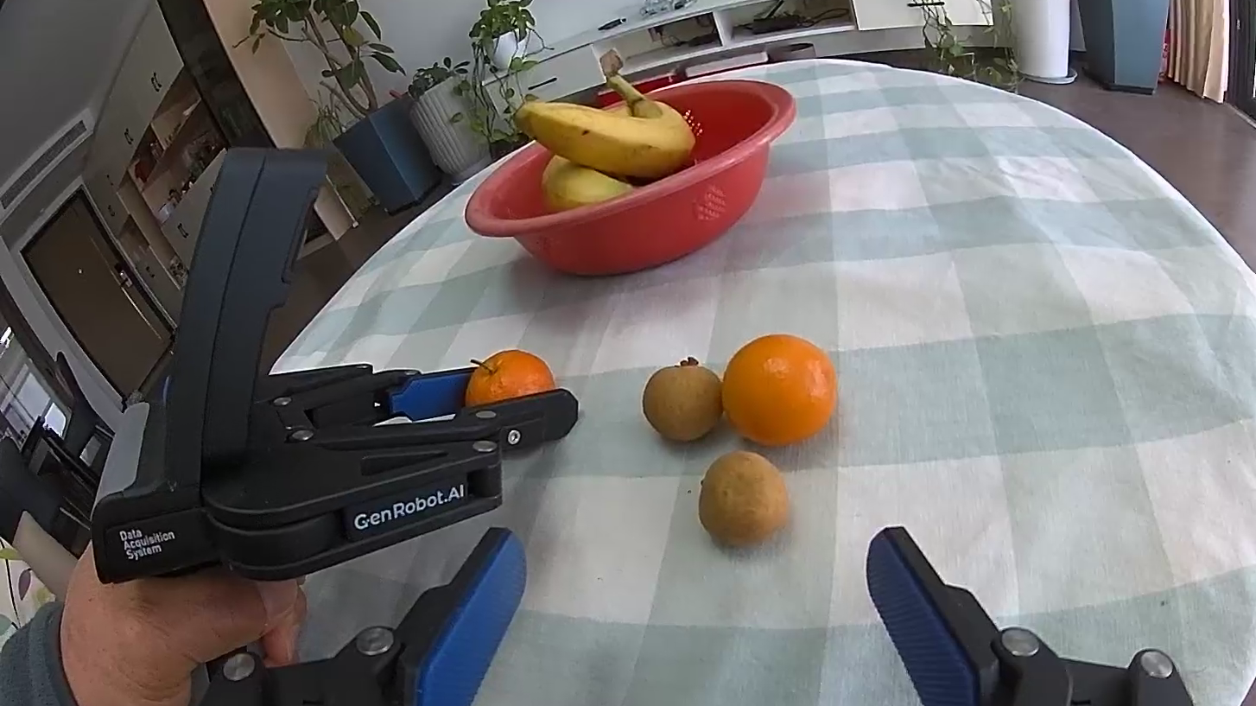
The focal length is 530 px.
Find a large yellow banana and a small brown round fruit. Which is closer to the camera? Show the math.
Large yellow banana: at (645, 139), depth ~ 23.8 cm
Small brown round fruit: at (741, 490), depth ~ 14.4 cm
Compare the depths: 14.4 < 23.8
Closer to the camera: small brown round fruit
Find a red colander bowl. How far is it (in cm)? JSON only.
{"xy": [669, 217], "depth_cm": 23.3}
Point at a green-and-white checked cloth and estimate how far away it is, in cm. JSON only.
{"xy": [1072, 381], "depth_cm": 15.4}
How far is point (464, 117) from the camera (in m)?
1.94
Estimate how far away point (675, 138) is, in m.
0.26
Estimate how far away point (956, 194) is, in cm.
24.6
